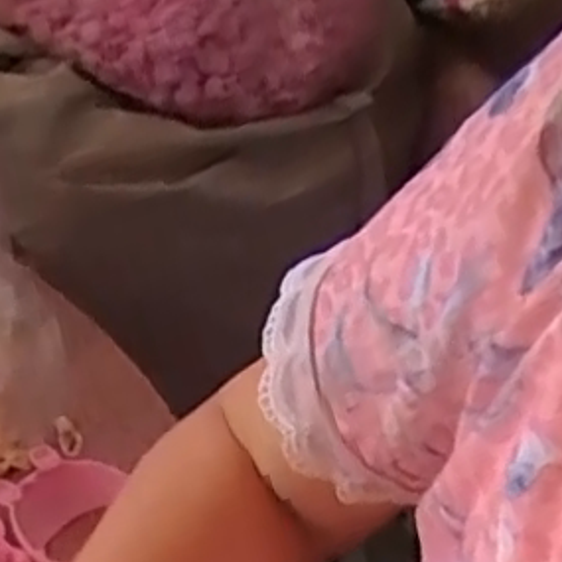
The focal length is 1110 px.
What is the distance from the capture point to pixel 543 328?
0.859 ft

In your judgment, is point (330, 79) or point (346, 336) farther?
point (330, 79)

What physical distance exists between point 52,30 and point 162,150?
118mm

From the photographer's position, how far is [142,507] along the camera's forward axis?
39.1 cm

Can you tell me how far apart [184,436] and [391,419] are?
0.115 m

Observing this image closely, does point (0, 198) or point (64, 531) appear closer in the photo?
point (64, 531)

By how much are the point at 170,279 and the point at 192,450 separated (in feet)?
1.202

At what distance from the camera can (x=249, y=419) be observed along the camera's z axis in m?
0.425

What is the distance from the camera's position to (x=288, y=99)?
79.7cm

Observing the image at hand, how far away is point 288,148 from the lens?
793 mm

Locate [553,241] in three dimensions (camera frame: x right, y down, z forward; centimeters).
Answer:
(6.3, -0.9, 26.3)

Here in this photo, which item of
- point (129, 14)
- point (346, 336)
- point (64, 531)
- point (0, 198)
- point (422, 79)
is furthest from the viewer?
point (422, 79)

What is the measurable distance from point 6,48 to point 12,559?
446 mm

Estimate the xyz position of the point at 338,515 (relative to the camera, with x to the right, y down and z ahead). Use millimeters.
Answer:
(22, 91, 425)

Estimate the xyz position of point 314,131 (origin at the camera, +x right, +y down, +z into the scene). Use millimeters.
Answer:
(23, -106, 806)

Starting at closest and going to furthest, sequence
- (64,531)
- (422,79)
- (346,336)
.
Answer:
(346,336) < (64,531) < (422,79)

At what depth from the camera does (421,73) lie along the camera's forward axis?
927 millimetres

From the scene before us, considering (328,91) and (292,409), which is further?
(328,91)

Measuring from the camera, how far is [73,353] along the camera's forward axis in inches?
23.90

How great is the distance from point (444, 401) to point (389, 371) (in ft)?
0.062

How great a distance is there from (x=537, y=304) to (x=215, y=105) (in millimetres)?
534

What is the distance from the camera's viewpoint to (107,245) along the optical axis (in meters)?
0.738

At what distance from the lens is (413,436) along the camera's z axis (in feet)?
1.100
